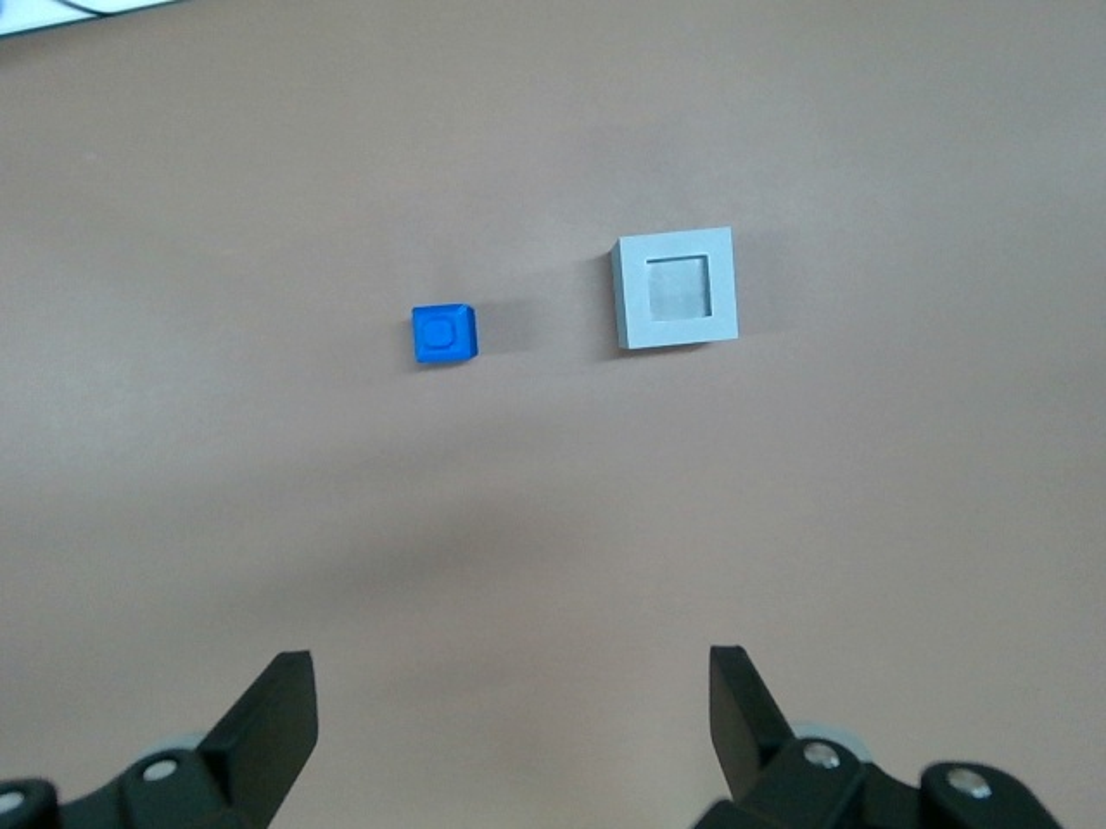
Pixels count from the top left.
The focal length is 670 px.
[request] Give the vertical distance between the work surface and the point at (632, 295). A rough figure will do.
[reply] 75 mm
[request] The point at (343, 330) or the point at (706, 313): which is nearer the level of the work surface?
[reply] the point at (343, 330)
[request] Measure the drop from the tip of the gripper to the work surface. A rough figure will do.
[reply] 475 mm
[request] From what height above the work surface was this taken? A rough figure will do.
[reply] 623 mm
